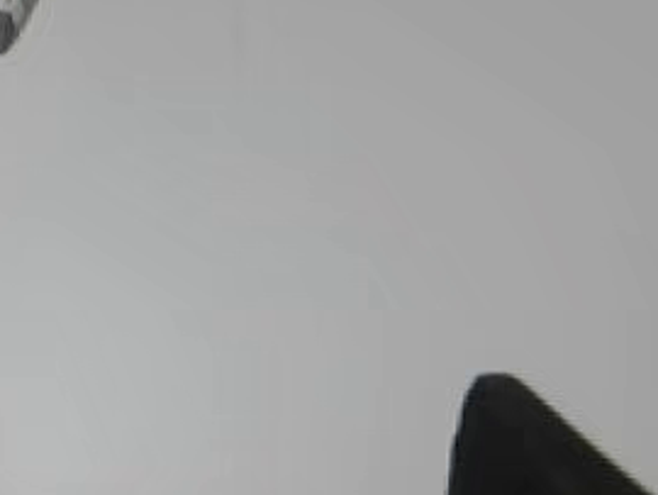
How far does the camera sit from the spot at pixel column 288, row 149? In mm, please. 405 mm
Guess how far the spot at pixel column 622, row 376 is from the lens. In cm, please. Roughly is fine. 37 cm
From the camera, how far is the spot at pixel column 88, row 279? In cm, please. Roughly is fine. 38 cm
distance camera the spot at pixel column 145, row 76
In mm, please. 420 mm
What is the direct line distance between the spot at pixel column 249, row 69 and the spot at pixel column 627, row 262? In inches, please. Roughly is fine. 6 in
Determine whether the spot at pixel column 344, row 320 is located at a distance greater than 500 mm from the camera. Nope
